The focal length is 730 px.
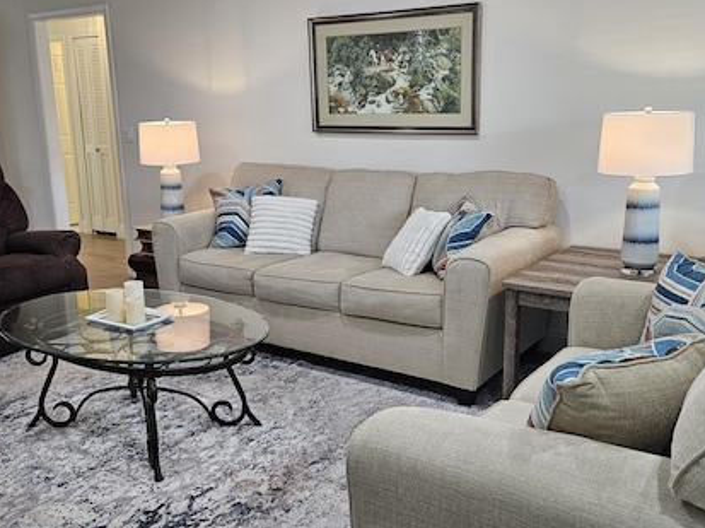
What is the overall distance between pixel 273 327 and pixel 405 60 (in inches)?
64.4

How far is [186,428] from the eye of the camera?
3.00 m

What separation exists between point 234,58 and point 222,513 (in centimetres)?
322

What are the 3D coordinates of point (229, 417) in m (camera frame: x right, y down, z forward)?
(-0.52, 0.65, 3.08)

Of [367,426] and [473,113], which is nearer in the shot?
[367,426]

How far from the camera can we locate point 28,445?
2888mm

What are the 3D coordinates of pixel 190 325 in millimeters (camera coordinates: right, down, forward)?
(-626, 238, 2823)

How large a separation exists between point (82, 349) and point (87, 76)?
4.93m

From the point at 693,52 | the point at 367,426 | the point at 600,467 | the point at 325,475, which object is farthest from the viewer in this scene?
the point at 693,52

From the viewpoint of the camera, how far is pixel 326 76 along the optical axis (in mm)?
4354

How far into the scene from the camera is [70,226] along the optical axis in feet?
23.1

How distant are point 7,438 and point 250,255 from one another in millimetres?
1487

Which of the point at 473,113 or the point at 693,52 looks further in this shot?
the point at 473,113

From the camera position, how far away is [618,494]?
1.16 meters

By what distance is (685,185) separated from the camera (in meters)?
3.34

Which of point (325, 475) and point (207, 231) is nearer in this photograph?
point (325, 475)

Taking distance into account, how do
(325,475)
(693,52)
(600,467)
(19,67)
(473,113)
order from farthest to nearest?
(19,67), (473,113), (693,52), (325,475), (600,467)

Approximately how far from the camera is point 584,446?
1278 millimetres

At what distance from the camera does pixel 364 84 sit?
4209 millimetres

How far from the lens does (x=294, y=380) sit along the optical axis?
3.51 metres

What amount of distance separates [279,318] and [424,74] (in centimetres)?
155

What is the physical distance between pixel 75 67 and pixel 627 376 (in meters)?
6.70

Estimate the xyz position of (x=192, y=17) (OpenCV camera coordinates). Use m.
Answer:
(-1.07, -1.64, 4.89)
